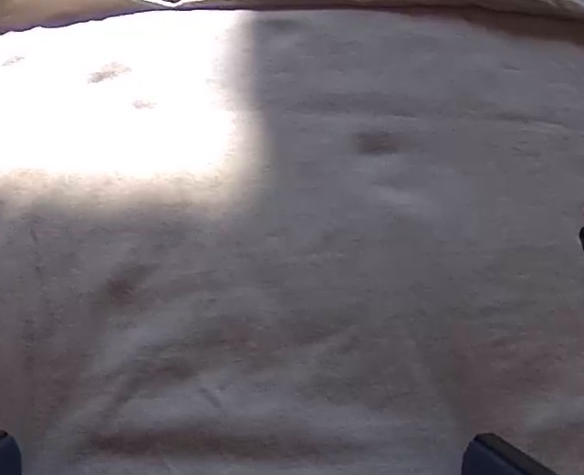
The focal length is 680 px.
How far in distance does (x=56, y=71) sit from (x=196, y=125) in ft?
0.20

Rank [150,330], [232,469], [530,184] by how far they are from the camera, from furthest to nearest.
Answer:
[530,184]
[150,330]
[232,469]

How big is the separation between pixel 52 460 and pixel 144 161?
0.10 meters

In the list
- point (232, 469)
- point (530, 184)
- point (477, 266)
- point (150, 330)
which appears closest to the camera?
point (232, 469)

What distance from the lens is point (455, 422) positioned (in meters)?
0.15

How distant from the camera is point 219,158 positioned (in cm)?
20.8

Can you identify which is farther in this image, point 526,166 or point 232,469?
point 526,166

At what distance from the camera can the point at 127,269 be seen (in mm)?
176

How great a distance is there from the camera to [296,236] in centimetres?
18.9

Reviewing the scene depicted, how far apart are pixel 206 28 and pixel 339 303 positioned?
0.14 metres

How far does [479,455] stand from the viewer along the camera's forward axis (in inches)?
4.97

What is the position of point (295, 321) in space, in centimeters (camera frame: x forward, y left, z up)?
(17.0, -0.1, -2.1)

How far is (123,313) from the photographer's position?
167 millimetres

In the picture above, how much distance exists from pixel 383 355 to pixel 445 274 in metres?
0.03

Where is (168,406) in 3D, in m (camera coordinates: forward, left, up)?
(0.151, 0.028, -0.039)

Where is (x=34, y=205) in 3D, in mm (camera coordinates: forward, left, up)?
(188, 75, 10)

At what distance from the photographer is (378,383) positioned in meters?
0.16

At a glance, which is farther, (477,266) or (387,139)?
(387,139)

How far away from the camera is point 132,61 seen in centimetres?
23.8

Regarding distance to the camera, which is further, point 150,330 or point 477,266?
point 477,266

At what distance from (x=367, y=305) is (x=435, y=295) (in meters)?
0.02

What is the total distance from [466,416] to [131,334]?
0.276 ft

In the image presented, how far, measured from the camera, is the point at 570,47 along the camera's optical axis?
271 mm
